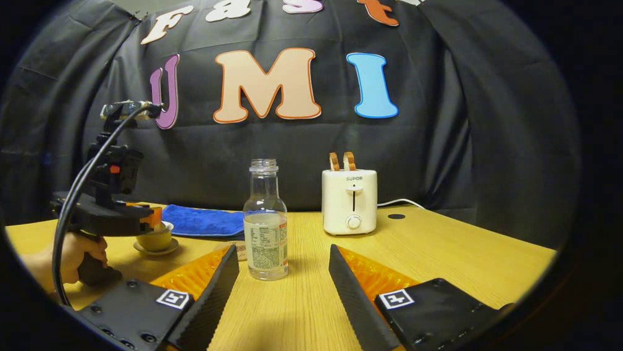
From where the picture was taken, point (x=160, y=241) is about 10.1 in away.
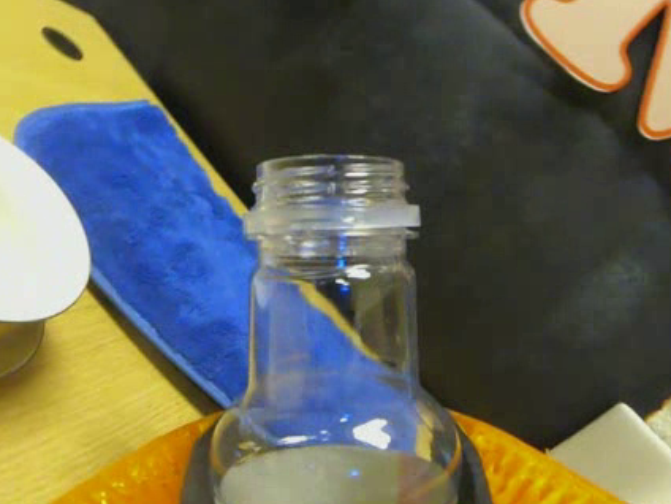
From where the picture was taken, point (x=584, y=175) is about 16.3 in away.
